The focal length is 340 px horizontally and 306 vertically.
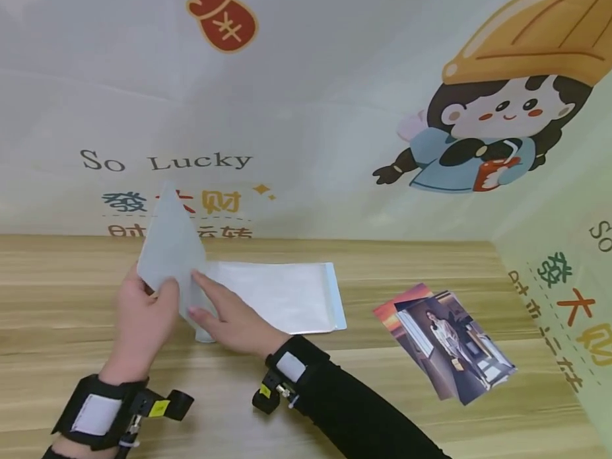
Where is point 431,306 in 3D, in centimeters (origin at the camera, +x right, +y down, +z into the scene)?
(22.8, 15.6, 61.0)

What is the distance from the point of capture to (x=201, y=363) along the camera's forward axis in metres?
0.504

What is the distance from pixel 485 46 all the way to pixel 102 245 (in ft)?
2.221

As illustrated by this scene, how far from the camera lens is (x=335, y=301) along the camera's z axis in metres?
0.590

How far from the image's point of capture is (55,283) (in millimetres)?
628

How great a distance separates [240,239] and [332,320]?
249 millimetres

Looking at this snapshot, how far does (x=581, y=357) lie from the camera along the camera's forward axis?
51.2cm

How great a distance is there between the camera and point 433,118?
1.400 feet

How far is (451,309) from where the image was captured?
60.8cm

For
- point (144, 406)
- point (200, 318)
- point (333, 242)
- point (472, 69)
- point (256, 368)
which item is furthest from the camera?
point (333, 242)

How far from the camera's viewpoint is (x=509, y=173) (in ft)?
1.788

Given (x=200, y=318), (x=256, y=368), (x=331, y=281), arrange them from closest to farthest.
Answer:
(x=200, y=318)
(x=256, y=368)
(x=331, y=281)

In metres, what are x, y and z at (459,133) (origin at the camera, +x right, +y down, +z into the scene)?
(0.211, -0.147, 0.455)

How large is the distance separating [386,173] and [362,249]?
0.751 feet

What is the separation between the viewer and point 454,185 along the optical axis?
56.1cm

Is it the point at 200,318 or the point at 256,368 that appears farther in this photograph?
the point at 256,368

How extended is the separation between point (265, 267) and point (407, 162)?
30.3 cm

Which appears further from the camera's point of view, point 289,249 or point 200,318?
point 289,249

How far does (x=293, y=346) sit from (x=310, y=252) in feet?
0.931

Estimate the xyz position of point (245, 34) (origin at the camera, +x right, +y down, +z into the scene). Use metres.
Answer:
(-0.056, -0.201, 0.318)

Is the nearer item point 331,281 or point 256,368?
point 256,368

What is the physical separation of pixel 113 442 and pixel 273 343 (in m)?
0.176

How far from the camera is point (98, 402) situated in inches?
12.34
